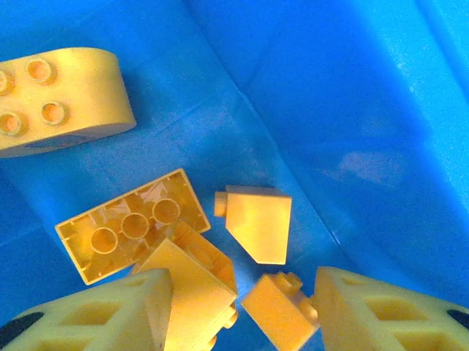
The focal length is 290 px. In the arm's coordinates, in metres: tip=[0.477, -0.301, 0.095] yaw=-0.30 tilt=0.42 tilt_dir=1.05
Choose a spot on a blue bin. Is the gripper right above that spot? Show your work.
Blue bin: at (331, 102)
Where the gripper would land: (236, 260)
Gap right in the image ~ 0.022 m
Gap up in the image ~ 0.055 m
Image right, in the arm's axes = (cos(yaw), sin(yaw)) = (cos(-0.30), sin(-0.30)) = (0.955, -0.296)
Image up, in the arm's axes = (-sin(yaw), cos(yaw)) = (0.296, 0.955)
Move = gap right * image right + gap up * image up = 0.022 * (0.955, -0.296) + 0.055 * (0.296, 0.955) = (0.037, 0.046) m
Target = tip + move = (0.477, -0.301) + (0.037, 0.046) = (0.514, -0.255) m
Length of the move = sqrt(0.037**2 + 0.046**2) = 0.059 m
Lined up (within 0.02 m)? 0.059 >= 0.02, so no
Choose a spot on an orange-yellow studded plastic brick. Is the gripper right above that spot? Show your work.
Orange-yellow studded plastic brick: at (64, 98)
Where the gripper would land: (236, 260)
Gap right in the image ~ -0.067 m
Gap up in the image ~ 0.065 m
Image right, in the arm's axes = (cos(yaw), sin(yaw)) = (cos(-0.30), sin(-0.30)) = (0.955, -0.296)
Image up, in the arm's axes = (-sin(yaw), cos(yaw)) = (0.296, 0.955)
Move = gap right * image right + gap up * image up = -0.067 * (0.955, -0.296) + 0.065 * (0.296, 0.955) = (-0.045, 0.082) m
Target = tip + move = (0.477, -0.301) + (-0.045, 0.082) = (0.432, -0.219) m
Length of the move = sqrt((-0.045)**2 + 0.082**2) = 0.094 m
Lined up (within 0.02 m)? 0.094 >= 0.02, so no
